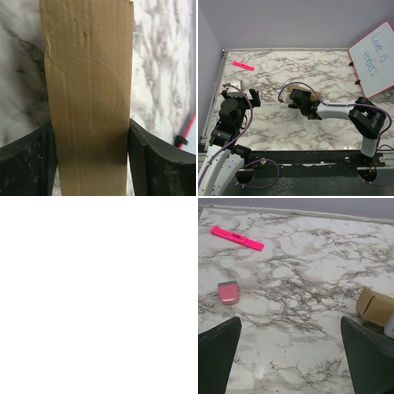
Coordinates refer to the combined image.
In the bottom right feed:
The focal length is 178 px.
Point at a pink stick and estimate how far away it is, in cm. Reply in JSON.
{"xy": [237, 237], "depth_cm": 50.7}
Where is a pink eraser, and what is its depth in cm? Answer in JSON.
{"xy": [228, 292], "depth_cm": 40.5}
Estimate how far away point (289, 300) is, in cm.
43.6
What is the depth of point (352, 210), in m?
0.63
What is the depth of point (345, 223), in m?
0.62
